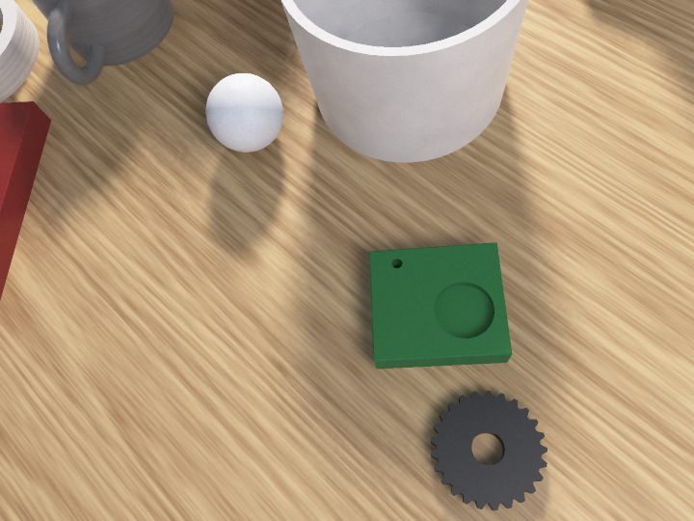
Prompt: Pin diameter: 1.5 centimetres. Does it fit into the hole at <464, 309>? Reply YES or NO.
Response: YES

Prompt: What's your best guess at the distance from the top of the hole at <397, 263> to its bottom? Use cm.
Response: 0.8 centimetres

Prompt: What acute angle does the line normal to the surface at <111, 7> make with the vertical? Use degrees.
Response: 89 deg

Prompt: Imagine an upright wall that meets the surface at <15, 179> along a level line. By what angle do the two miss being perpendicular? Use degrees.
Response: 90 deg

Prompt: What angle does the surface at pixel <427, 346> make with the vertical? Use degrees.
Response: 90 deg

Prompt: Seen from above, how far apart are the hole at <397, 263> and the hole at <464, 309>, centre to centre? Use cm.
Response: 3.9 centimetres

